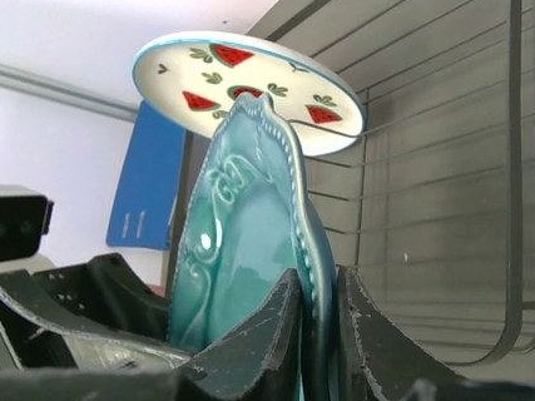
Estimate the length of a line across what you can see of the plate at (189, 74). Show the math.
Actual size ≈ 20.0 cm
Edge pixels: (133, 69), (362, 111)
Apparent size = √((362 − 133)² + (111 − 69)²) = 233 px
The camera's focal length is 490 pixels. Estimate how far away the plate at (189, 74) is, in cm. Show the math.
Distance from the camera = focal length × actual size ÷ apparent size = 490 × 20.0 ÷ 233 = 42.1 cm
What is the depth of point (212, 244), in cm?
24.6
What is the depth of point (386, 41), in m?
0.48
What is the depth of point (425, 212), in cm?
39.9
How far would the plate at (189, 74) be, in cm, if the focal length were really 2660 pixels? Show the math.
Distance from the camera = focal length × actual size ÷ apparent size = 2660 × 20.0 ÷ 233 = 228.3 cm
